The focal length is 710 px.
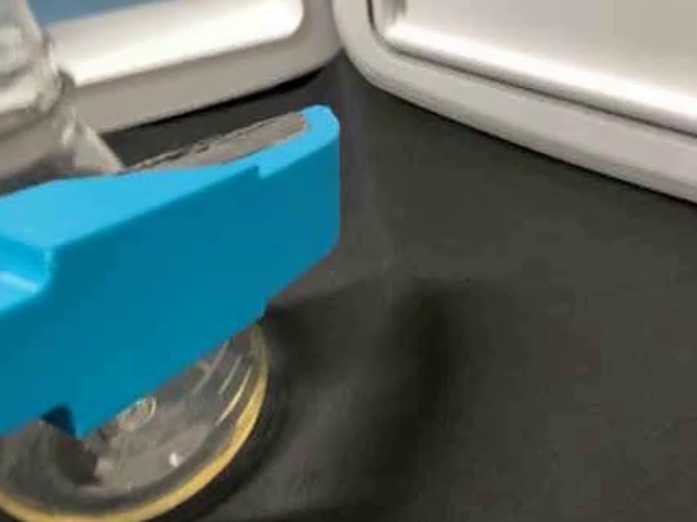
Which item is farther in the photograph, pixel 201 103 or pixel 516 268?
pixel 201 103

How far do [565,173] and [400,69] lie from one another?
0.308ft

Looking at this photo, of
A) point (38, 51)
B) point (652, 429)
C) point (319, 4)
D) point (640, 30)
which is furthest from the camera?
point (319, 4)

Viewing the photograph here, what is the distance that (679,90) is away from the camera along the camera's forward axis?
9.28 inches

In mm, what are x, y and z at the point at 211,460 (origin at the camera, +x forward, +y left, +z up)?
(193, 36, -53)

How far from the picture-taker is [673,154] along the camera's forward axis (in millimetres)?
243

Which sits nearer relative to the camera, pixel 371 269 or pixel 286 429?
pixel 286 429

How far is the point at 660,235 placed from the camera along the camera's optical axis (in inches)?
9.59

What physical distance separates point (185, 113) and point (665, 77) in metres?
0.227

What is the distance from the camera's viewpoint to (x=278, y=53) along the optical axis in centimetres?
35.6

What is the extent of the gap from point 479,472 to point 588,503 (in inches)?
1.07

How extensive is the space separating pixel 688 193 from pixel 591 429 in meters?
0.105

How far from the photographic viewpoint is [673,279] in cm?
22.8

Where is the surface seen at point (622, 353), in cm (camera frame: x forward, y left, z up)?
(20.9, -8.0, -2.7)

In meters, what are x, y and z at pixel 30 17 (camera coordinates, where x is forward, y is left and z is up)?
(0.140, 0.063, 0.048)

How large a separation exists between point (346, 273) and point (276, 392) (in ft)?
0.177

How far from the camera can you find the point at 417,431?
199 millimetres

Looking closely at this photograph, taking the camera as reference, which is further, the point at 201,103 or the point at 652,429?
the point at 201,103

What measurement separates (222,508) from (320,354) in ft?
0.178

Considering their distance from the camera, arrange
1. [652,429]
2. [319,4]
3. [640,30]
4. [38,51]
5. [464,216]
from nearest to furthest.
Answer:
[38,51] → [652,429] → [640,30] → [464,216] → [319,4]

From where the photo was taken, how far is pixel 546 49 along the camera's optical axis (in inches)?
10.49

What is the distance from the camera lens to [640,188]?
0.865ft

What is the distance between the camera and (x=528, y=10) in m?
0.263
